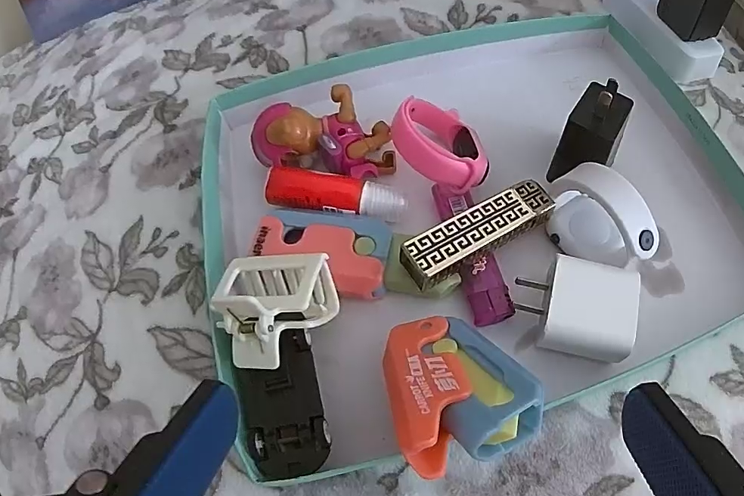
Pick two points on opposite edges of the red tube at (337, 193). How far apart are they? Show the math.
Real span ≈ 7.4 cm
Edge pixels: (265, 185), (405, 202)
Span in the image = √((405 − 265)² + (202 − 185)²) = 141 px
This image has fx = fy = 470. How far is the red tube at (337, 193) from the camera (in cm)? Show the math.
Distance = focal length × real span ÷ span in the image = 470 × 7.4 ÷ 141 = 24.7 cm
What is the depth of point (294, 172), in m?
0.23
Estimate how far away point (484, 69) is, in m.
0.30
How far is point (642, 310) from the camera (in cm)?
22.0
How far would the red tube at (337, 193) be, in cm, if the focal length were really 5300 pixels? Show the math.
Distance = focal length × real span ÷ span in the image = 5300 × 7.4 ÷ 141 = 278.2 cm
